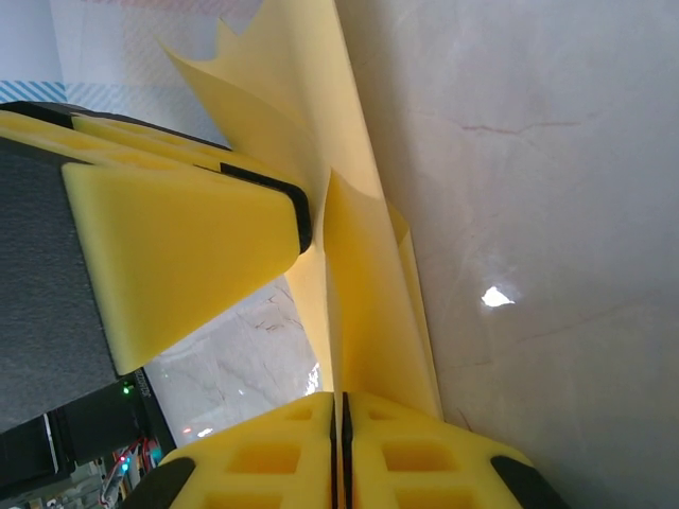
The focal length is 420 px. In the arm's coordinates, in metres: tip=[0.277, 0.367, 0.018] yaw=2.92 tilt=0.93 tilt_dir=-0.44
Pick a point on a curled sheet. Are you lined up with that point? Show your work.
Curled sheet: pixel (277, 90)
Where the gripper would land if lowered vertically: (368, 399)
Error right in the picture ≈ -0.030 m
Error up in the picture ≈ 0.070 m
Picture right, in the arm's axes = (cos(yaw), sin(yaw)) = (cos(2.92), sin(2.92)) = (-0.976, 0.220)
Picture up, in the arm's axes = (-sin(yaw), cos(yaw)) = (-0.220, -0.976)
Move = error right × picture right + error up × picture up = -0.030 × (-0.976, 0.220) + 0.070 × (-0.220, -0.976) = (0.014, -0.075) m
Target = tip + move = (0.277, 0.367) + (0.014, -0.075) = (0.291, 0.292) m
Length of the move = √(0.014² + (-0.075)²) = 0.076 m
Lined up (within 0.02 m)? 0.076 ≥ 0.02, so no
